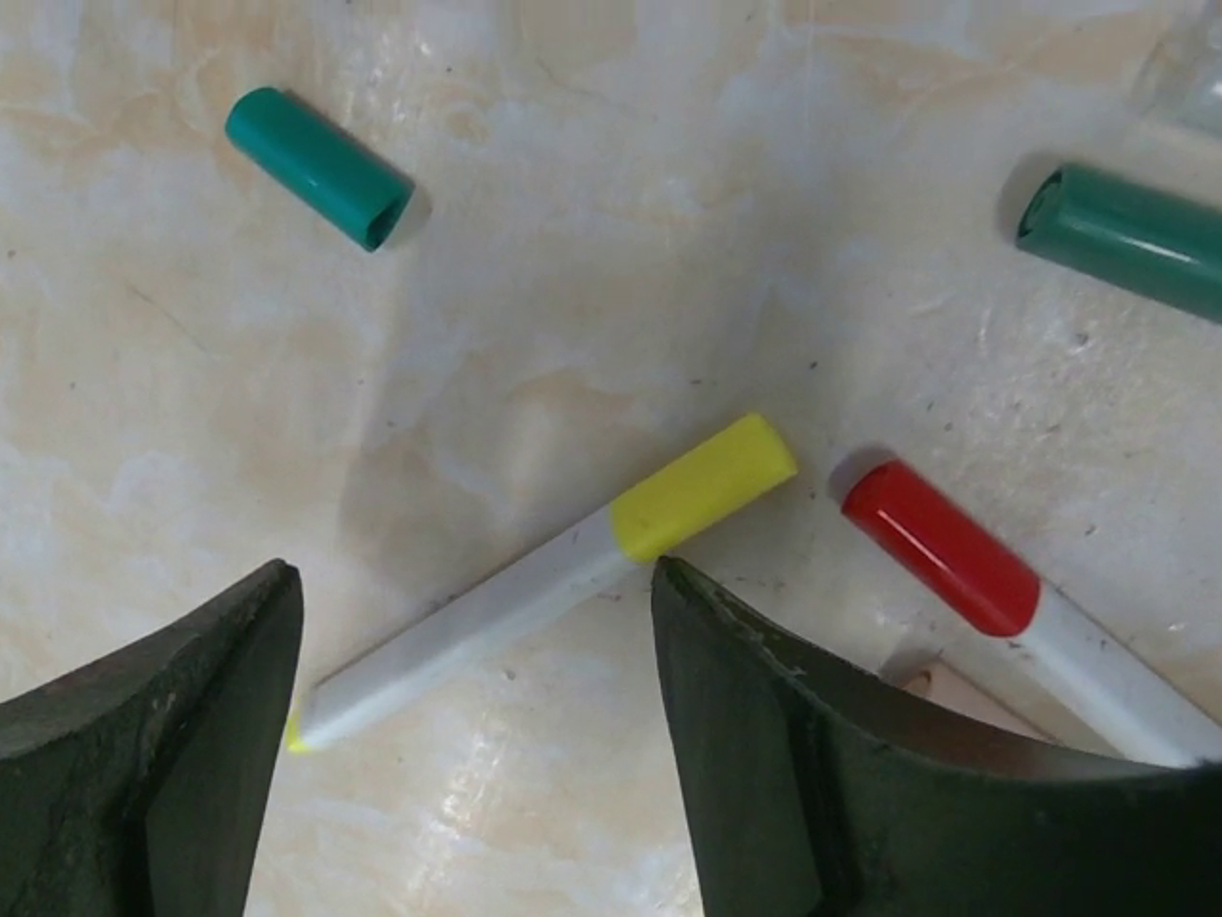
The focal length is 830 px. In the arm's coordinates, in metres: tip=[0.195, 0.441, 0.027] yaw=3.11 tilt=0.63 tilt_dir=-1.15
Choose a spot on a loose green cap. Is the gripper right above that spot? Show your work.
Loose green cap: pixel (319, 169)
Spot straight below the gripper: (496, 552)
Gap right in the picture ~ -0.027 m
Gap up in the picture ~ 0.069 m
Picture right, in the arm's axes = (cos(yaw), sin(yaw)) = (cos(3.11), sin(3.11)) = (-1.000, 0.032)
Picture up, in the arm's axes = (-sin(yaw), cos(yaw)) = (-0.032, -1.000)
Move = gap right * picture right + gap up * picture up = -0.027 * (-1.000, 0.032) + 0.069 * (-0.032, -1.000) = (0.025, -0.070) m
Target = tip + move = (0.195, 0.441) + (0.025, -0.070) = (0.220, 0.371) m
Distance to move = sqrt(0.025**2 + (-0.070)**2) = 0.074 m
Lined up (within 0.02 m)? 0.074 >= 0.02, so no
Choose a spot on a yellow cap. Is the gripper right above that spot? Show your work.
Yellow cap: pixel (705, 488)
Spot straight below the gripper: (496, 552)
Gap right in the picture ~ 0.038 m
Gap up in the picture ~ 0.020 m
Picture right, in the arm's axes = (cos(yaw), sin(yaw)) = (cos(3.11), sin(3.11)) = (-1.000, 0.032)
Picture up, in the arm's axes = (-sin(yaw), cos(yaw)) = (-0.032, -1.000)
Move = gap right * picture right + gap up * picture up = 0.038 * (-1.000, 0.032) + 0.020 * (-0.032, -1.000) = (-0.039, -0.019) m
Target = tip + move = (0.195, 0.441) + (-0.039, -0.019) = (0.156, 0.422) m
Distance to move = sqrt((-0.039)**2 + (-0.019)**2) = 0.043 m
Lined up (within 0.02 m)? 0.043 >= 0.02, so no
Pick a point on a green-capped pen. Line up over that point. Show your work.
Green-capped pen: pixel (1159, 241)
Spot straight below the gripper: (496, 552)
Gap right in the picture ~ 0.092 m
Gap up in the picture ~ 0.061 m
Picture right, in the arm's axes = (cos(yaw), sin(yaw)) = (cos(3.11), sin(3.11)) = (-1.000, 0.032)
Picture up, in the arm's axes = (-sin(yaw), cos(yaw)) = (-0.032, -1.000)
Move = gap right * picture right + gap up * picture up = 0.092 * (-1.000, 0.032) + 0.061 * (-0.032, -1.000) = (-0.094, -0.058) m
Target = tip + move = (0.195, 0.441) + (-0.094, -0.058) = (0.101, 0.383) m
Distance to move = sqrt((-0.094)**2 + (-0.058)**2) = 0.110 m
Lined up already (within 0.02 m)? 0.110 >= 0.02, so no
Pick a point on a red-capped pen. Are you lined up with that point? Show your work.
Red-capped pen: pixel (940, 547)
Spot straight below the gripper: (496, 552)
Gap right in the picture ~ 0.075 m
Gap up in the picture ~ 0.015 m
Picture right, in the arm's axes = (cos(yaw), sin(yaw)) = (cos(3.11), sin(3.11)) = (-1.000, 0.032)
Picture up, in the arm's axes = (-sin(yaw), cos(yaw)) = (-0.032, -1.000)
Move = gap right * picture right + gap up * picture up = 0.075 * (-1.000, 0.032) + 0.015 * (-0.032, -1.000) = (-0.075, -0.013) m
Target = tip + move = (0.195, 0.441) + (-0.075, -0.013) = (0.120, 0.428) m
Distance to move = sqrt((-0.075)**2 + (-0.013)**2) = 0.076 m
Lined up (within 0.02 m)? 0.076 >= 0.02, so no
